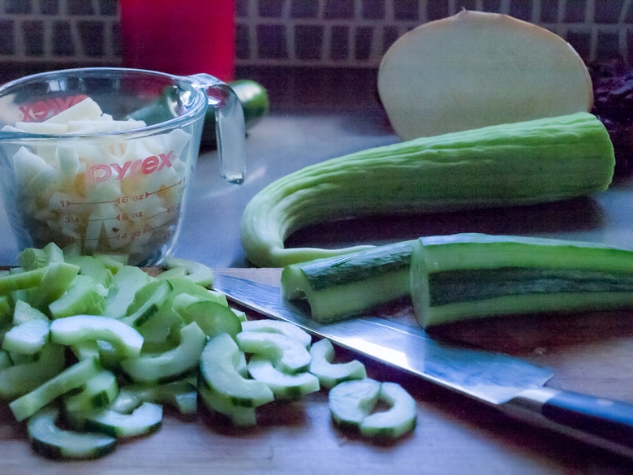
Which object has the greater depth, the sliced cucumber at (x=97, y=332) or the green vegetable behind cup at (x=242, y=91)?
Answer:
The green vegetable behind cup, by depth.
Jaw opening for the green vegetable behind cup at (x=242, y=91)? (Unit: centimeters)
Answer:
Probably around 4.7 centimeters.
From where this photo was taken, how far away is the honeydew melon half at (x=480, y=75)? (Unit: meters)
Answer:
0.697 meters from the camera.
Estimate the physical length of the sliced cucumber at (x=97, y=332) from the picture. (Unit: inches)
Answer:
It comes to about 1.7 inches.
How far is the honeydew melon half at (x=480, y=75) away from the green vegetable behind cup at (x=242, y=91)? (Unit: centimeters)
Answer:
approx 16.9 centimeters
